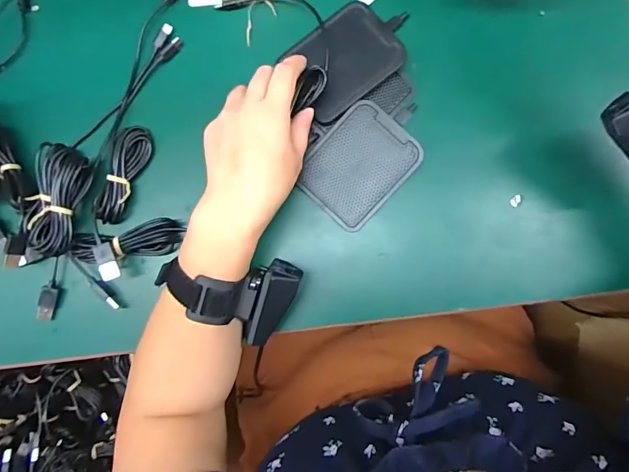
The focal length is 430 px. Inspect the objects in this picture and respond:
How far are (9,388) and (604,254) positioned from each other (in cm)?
70.9

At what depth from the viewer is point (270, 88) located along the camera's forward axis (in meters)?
0.320

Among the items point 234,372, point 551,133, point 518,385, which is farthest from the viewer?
point 551,133

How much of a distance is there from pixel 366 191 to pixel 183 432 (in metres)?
0.249

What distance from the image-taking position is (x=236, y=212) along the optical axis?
30.7cm

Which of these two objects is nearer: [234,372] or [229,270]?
[229,270]

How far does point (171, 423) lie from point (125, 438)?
37mm

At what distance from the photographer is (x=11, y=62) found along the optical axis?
0.402 metres

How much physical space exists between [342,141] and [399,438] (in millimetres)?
241

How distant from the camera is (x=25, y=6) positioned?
15.78 inches

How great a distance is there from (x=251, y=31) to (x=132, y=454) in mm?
370

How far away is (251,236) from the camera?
31.5 cm

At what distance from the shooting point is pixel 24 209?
1.223ft

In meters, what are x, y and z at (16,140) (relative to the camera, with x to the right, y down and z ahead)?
(-0.270, -0.086, 0.393)

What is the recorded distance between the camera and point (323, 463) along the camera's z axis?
283 mm

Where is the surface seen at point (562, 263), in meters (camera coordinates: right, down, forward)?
(0.235, 0.026, 0.404)

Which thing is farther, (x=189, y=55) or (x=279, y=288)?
(x=189, y=55)

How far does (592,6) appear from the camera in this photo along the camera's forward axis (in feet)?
1.215

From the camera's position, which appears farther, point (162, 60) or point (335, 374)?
point (335, 374)

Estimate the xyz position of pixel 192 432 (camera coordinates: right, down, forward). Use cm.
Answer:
(-9.7, 15.7, 34.4)

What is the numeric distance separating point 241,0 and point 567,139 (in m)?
0.327

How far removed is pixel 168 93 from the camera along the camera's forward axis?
0.399 m

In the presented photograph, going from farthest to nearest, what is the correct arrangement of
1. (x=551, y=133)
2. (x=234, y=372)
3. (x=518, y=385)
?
(x=551, y=133)
(x=234, y=372)
(x=518, y=385)
